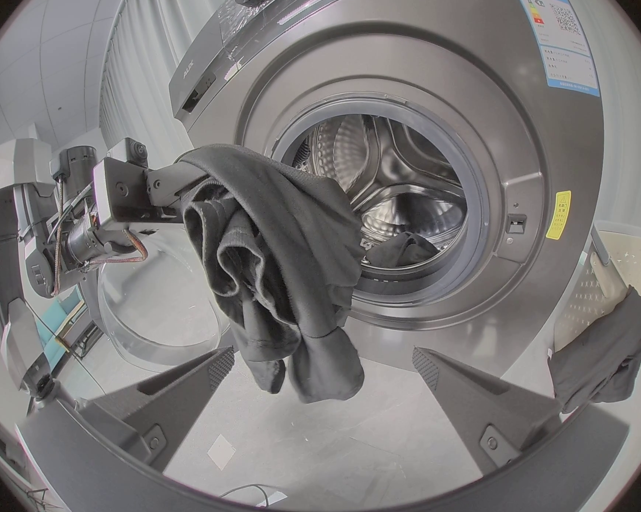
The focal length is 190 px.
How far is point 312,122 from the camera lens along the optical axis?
19.2 centimetres

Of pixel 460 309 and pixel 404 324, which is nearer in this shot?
pixel 460 309

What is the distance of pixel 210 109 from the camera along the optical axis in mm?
232

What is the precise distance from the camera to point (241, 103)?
8.08 inches

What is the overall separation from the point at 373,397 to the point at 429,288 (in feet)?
1.253

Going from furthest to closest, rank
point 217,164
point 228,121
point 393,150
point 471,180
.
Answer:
1. point 393,150
2. point 228,121
3. point 471,180
4. point 217,164

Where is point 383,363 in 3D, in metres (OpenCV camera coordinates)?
(0.183, 0.314, 0.499)

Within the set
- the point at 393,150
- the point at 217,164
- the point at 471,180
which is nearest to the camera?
the point at 217,164

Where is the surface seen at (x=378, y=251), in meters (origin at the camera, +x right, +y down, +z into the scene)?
(0.141, -0.010, 0.457)

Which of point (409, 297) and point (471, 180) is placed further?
point (409, 297)

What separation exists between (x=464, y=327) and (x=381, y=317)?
0.160 m

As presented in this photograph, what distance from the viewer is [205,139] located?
28.2 cm

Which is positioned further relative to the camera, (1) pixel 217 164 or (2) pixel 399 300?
(2) pixel 399 300

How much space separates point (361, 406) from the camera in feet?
1.416

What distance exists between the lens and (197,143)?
0.980 ft

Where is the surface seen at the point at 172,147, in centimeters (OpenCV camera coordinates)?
(-114.6, -84.2, 112.3)

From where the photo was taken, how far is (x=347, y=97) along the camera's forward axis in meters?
0.158

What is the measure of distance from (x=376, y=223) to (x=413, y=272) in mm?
296

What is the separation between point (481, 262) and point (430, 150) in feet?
1.034

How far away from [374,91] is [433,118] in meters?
0.062

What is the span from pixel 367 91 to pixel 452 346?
1.404ft

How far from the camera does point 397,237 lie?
42.9 cm

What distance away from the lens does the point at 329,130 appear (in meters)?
0.467
